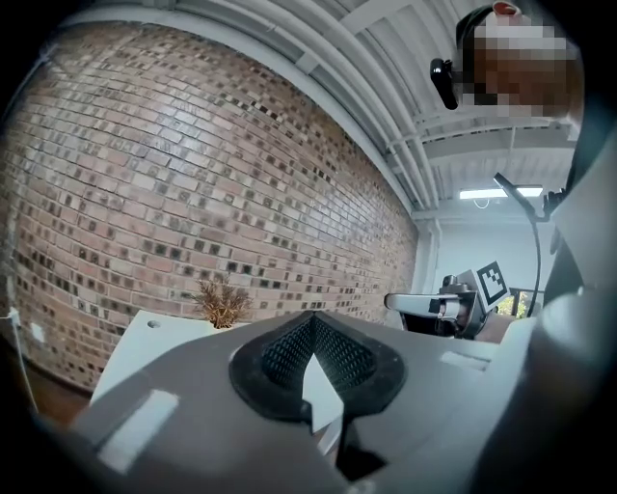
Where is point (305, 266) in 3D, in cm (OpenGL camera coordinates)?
(-3.1, -15.7, -91.3)

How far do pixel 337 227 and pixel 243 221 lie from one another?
682 millimetres

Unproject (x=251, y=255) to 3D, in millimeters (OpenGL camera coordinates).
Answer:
(-294, -66, -697)

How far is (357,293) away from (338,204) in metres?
0.848

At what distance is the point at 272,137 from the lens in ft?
2.372

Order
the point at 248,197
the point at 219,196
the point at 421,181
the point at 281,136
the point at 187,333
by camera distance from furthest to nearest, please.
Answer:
the point at 421,181 → the point at 281,136 → the point at 248,197 → the point at 219,196 → the point at 187,333

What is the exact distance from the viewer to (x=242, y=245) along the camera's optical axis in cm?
67.0

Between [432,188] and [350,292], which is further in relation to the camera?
[432,188]

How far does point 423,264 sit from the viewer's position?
2.692 meters

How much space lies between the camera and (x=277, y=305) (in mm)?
795

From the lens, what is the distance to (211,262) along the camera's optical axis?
0.580 meters

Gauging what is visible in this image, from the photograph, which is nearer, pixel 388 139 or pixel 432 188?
pixel 388 139

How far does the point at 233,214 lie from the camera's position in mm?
636

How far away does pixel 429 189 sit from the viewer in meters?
1.789

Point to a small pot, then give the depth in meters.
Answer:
(223,303), 0.435 meters

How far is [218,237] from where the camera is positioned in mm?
597

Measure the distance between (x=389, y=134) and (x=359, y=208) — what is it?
0.856 metres

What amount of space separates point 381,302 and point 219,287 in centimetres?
182.7
